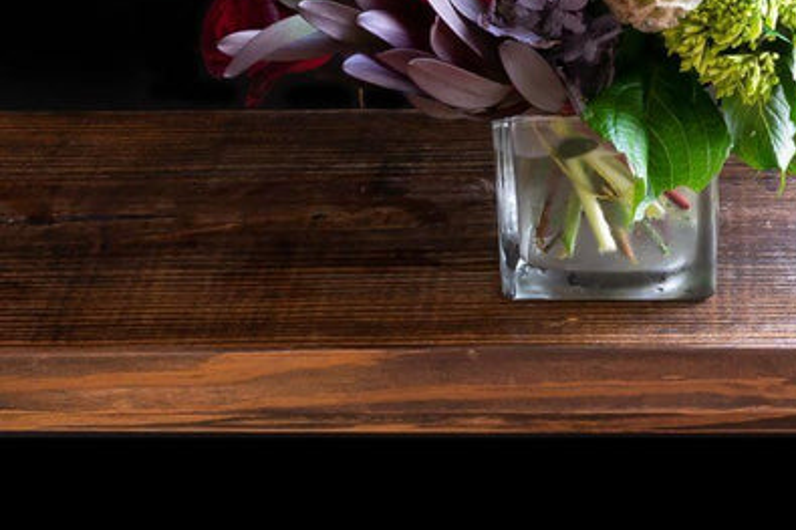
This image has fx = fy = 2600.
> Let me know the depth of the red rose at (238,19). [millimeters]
1436 mm
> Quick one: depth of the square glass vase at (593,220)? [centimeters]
146 cm
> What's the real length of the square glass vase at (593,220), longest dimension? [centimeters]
14 cm
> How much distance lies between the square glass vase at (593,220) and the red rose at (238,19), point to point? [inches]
9 in
